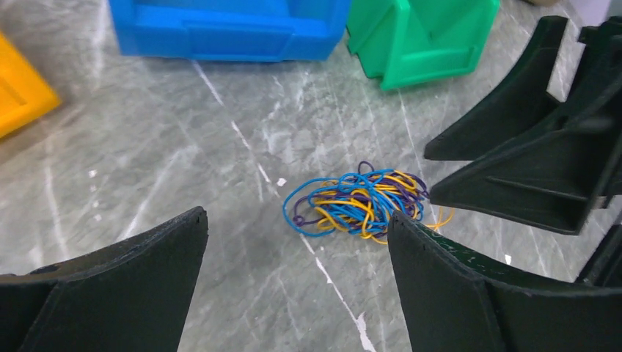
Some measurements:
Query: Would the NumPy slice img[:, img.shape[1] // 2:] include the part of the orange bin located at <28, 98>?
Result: no
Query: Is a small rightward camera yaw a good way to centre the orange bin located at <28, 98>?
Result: no
